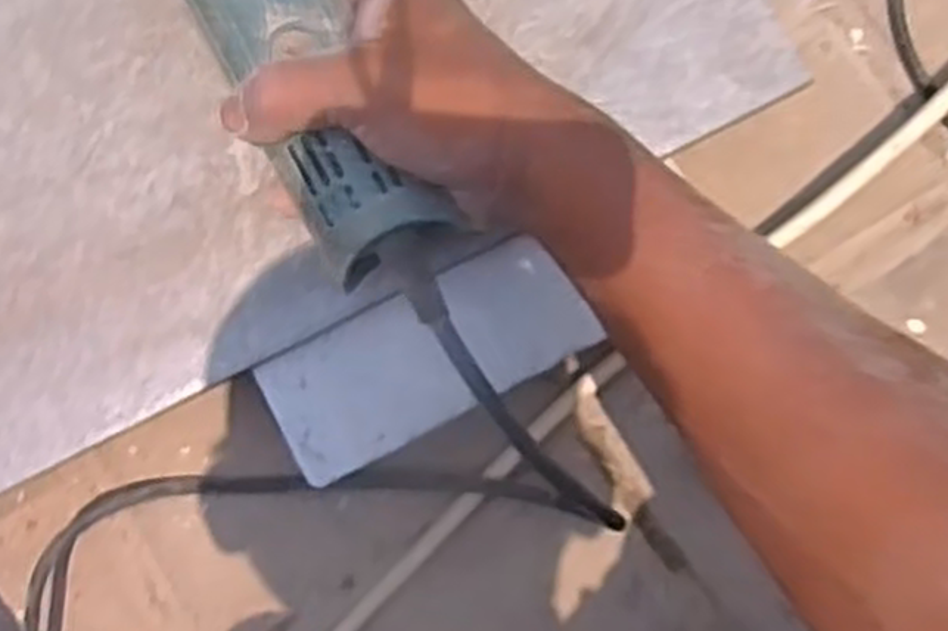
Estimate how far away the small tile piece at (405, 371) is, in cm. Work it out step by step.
Edges: (282, 434), (569, 280)
Physical span ~ 13.6 cm
Span in the image = sqrt((569 - 282)**2 + (434 - 280)**2) = 326 px
Focal length ~ 1090 px
Depth = focal length * physical span / span in the image = 1090 * 13.6 / 326 = 45.5 cm
